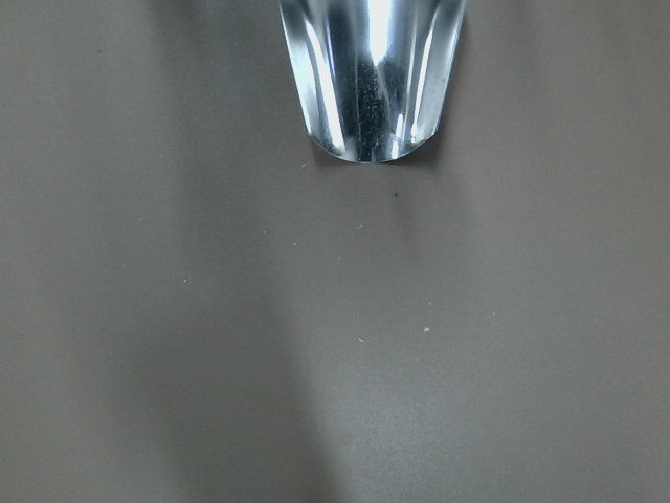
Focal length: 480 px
Q1. Please determine how far apart pixel 65,178 and pixel 503,464 are. [centimetres] Leave out the unit.
A1. 30.6

Q2. How far do you reckon pixel 272,67 is from pixel 176,81? [centimetres] Leave out the unit.
A2. 5.5

Q3. Distance of pixel 597,265 relative to pixel 583,395? [centimetres] Leave out the unit.
A3. 7.6

